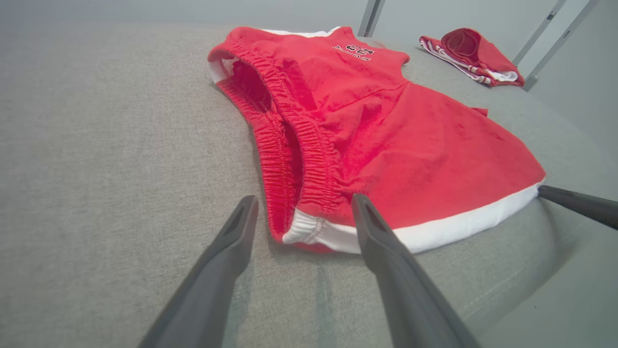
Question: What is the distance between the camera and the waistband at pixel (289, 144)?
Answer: 16.7 cm

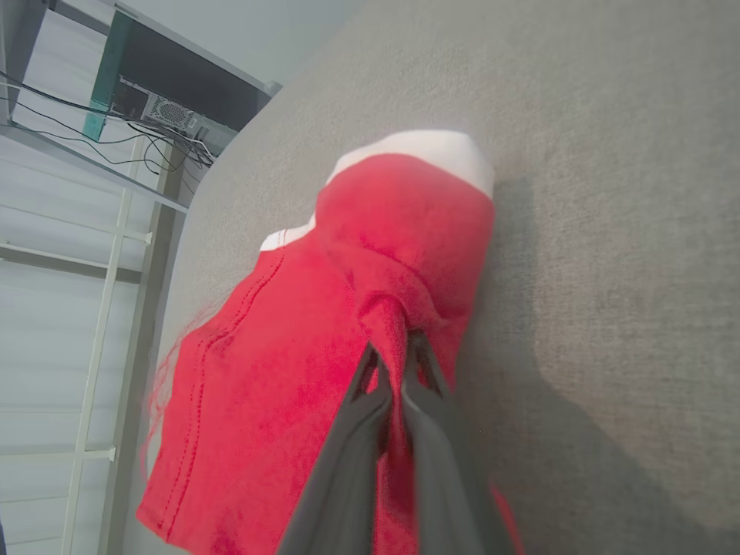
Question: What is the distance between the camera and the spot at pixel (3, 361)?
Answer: 155.4 cm

